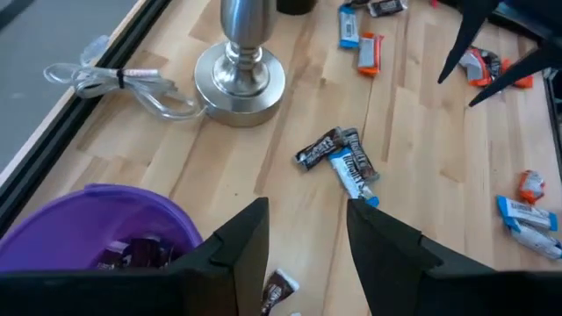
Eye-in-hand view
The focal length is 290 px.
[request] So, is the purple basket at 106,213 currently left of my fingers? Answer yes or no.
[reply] yes
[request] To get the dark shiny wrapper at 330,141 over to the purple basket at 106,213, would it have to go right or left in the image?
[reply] left
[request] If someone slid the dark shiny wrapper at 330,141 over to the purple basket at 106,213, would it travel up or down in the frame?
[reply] down
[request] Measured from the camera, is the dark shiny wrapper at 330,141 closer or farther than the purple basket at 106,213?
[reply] farther
